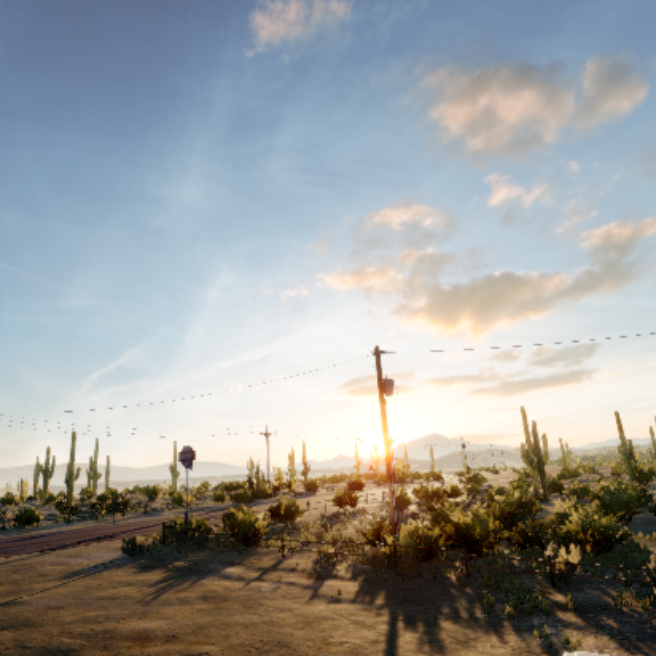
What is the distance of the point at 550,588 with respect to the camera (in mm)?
15964

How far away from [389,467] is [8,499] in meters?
60.4

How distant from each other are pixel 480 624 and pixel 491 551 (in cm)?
1079

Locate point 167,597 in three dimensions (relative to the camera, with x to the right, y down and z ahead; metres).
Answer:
(-4.71, 7.96, 13.96)

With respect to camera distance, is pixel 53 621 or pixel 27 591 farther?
pixel 27 591

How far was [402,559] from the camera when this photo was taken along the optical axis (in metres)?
17.8

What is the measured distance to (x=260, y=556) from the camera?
2105cm

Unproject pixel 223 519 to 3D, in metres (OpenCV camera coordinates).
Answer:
(-6.23, 11.39, 28.49)

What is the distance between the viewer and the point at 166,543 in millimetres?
23484

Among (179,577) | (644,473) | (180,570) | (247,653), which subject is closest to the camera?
(247,653)

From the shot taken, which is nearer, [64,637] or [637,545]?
[64,637]

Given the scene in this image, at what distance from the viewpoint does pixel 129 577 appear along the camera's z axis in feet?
54.7

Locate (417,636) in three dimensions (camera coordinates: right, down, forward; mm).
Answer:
(1839, 6838, 11306)

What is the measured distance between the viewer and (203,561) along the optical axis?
65.3 feet

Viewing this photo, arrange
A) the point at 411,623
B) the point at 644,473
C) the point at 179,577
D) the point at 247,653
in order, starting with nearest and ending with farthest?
1. the point at 247,653
2. the point at 411,623
3. the point at 179,577
4. the point at 644,473

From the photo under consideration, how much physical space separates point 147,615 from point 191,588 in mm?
2907

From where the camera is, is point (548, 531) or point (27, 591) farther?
point (548, 531)

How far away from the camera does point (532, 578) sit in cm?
1715

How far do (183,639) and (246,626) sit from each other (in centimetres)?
156

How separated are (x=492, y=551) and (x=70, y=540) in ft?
68.0

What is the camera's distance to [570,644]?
10967 mm

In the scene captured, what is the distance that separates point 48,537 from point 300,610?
21.5 metres

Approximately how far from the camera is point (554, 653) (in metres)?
10.5
